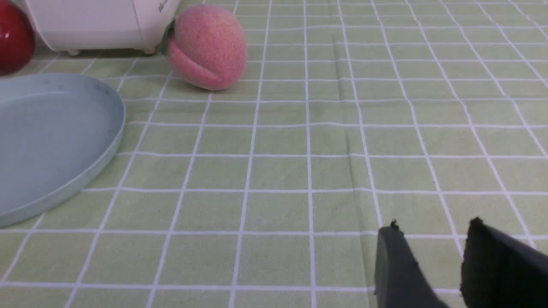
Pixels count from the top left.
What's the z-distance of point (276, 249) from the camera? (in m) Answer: 0.25 meters
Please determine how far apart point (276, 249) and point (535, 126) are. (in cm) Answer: 25 centimeters
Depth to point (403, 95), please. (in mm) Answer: 370 millimeters
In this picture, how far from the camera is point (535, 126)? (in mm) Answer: 328 millimeters
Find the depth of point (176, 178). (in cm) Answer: 30 centimeters
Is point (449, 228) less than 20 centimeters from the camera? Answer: no
